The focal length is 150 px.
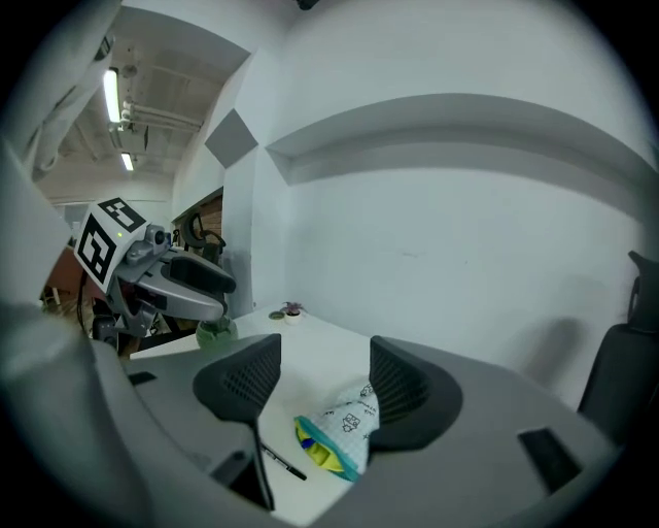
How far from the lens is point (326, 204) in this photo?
61.1cm

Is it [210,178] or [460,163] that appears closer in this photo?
[460,163]

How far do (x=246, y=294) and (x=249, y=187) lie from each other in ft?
1.633

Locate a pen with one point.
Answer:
[279,461]

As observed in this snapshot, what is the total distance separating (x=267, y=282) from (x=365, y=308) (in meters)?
0.462

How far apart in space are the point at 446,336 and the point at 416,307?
143mm

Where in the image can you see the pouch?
(341, 431)

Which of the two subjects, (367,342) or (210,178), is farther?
(210,178)

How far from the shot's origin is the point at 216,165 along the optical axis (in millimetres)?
1043

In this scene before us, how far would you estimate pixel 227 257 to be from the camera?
2.607ft

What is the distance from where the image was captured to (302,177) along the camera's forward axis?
2.207 ft

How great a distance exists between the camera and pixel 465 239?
0.362 meters

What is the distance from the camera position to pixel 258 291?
0.678 metres

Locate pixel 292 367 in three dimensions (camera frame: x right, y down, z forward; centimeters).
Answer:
(-9.1, 27.1, 33.9)

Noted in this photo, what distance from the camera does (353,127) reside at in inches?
17.10

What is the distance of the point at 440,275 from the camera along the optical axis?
0.413 meters

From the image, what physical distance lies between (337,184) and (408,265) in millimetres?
401

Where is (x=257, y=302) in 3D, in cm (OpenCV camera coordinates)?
(-33.5, 20.2, 67.7)

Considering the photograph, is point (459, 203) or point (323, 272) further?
point (323, 272)
